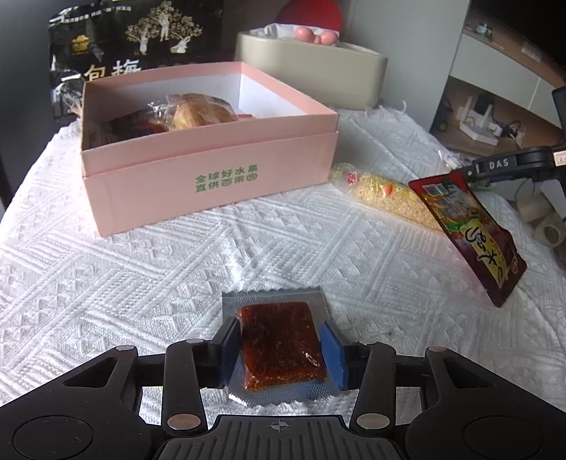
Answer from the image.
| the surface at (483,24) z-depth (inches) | 38.1 |
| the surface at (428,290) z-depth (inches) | 8.2 |
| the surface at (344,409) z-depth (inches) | 5.3 |
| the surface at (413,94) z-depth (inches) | 42.2 |
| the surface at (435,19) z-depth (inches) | 34.1 |
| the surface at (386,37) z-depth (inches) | 36.2 |
